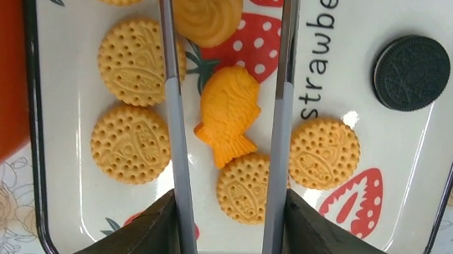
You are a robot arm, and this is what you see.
With the camera held level facing south, which way from centre lies the black cookie, east or west? Answer: west
One statement says the black cookie is right of the image centre; another says it is left. Which should be rejected, the second or the first? Answer: the second
